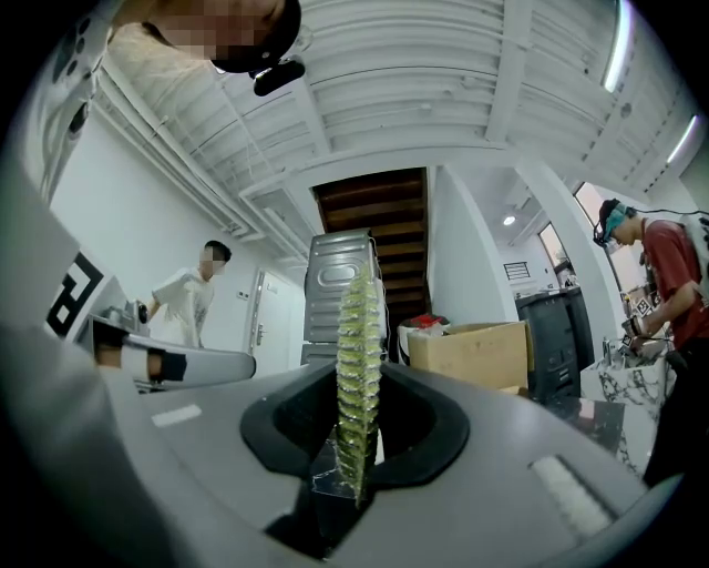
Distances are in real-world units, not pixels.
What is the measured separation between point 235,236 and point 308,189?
4.504 ft

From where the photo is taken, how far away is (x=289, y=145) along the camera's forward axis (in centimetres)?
132.1

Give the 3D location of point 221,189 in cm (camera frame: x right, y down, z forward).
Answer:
(-147.4, -96.9, 136.2)

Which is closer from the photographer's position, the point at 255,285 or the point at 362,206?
the point at 362,206

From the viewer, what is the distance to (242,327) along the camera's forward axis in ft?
6.644

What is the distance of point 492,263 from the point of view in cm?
92.5

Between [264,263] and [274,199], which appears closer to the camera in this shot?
[274,199]

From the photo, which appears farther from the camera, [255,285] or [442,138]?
[255,285]

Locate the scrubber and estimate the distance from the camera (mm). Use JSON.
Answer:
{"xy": [359, 376], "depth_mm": 64}

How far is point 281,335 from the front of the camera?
2.798 m

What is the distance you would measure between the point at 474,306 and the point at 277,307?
2908 mm

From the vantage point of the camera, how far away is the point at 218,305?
68.00 inches

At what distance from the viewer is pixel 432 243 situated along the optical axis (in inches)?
79.48

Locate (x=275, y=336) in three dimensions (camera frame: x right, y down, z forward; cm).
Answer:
(-143.2, 98.3, 262.3)

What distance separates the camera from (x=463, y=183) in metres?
1.212

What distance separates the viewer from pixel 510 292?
0.833m

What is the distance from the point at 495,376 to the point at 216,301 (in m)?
2.634

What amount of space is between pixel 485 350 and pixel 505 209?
2.805 metres
